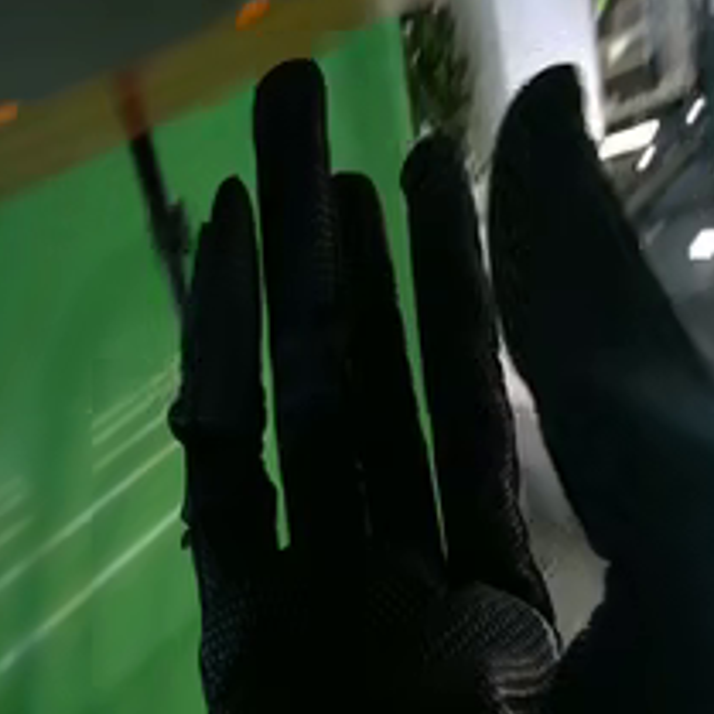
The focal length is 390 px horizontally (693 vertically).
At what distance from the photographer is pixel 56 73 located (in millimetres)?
218

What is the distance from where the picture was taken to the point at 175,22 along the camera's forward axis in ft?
0.761

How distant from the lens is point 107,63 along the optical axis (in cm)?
23.3

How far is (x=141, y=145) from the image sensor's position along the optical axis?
378 mm
